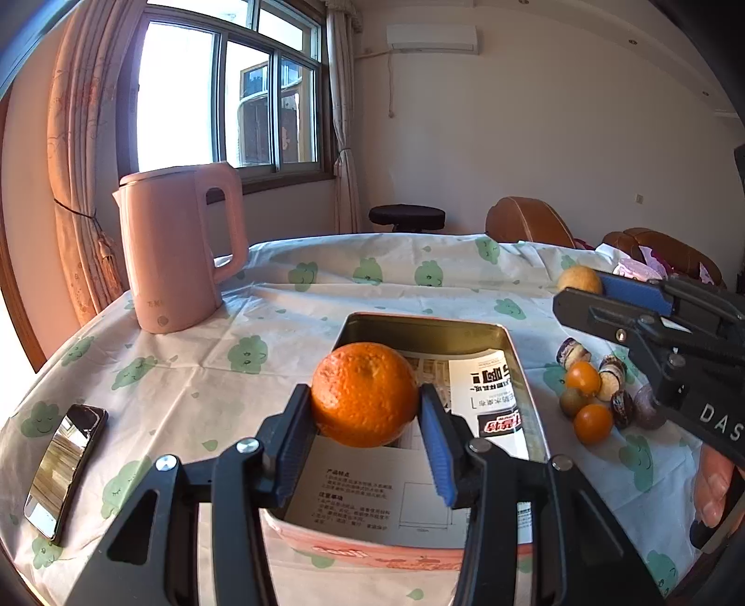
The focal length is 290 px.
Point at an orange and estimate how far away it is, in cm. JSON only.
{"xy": [363, 390], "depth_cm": 10.1}
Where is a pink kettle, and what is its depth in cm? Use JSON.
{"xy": [174, 276], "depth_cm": 30.1}
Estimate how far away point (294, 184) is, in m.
1.68
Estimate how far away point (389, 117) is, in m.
2.04
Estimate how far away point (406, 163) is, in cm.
221.5
